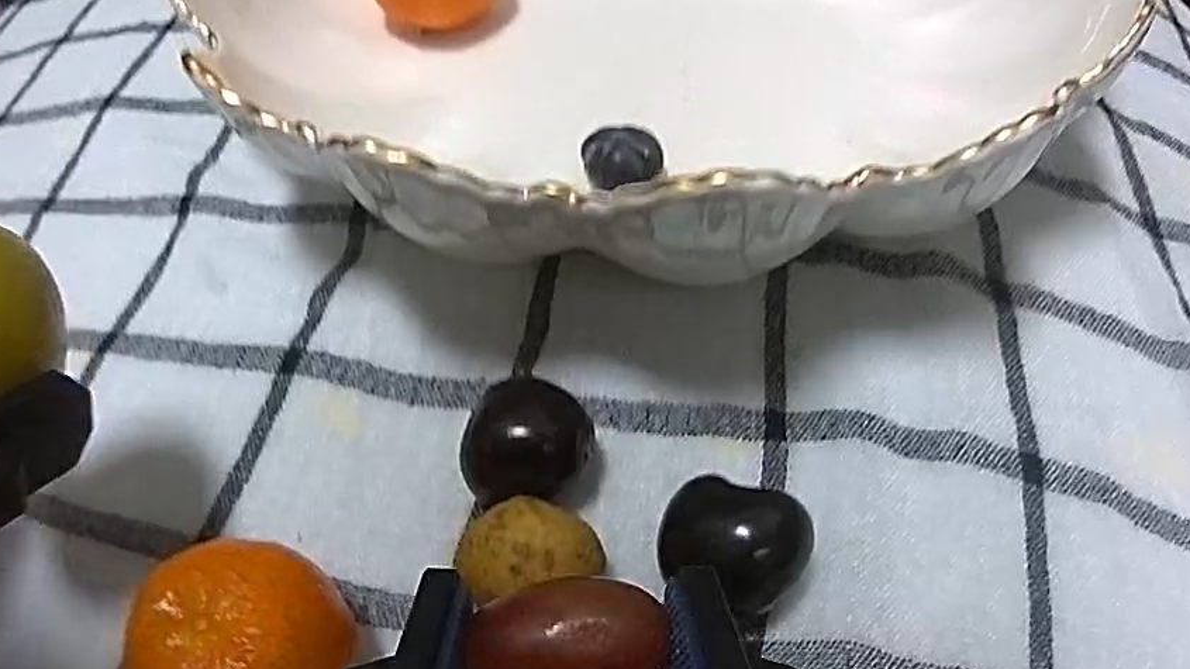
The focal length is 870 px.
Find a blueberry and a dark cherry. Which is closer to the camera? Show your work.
Blueberry: pixel (620, 155), depth ≈ 21.6 cm
Dark cherry: pixel (752, 537), depth ≈ 15.1 cm
Compare the depths: 15.1 < 21.6
Answer: dark cherry
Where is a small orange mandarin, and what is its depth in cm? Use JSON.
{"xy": [237, 638], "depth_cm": 13.5}
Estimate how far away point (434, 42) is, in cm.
27.5
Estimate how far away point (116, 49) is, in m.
0.311
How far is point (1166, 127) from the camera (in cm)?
22.9
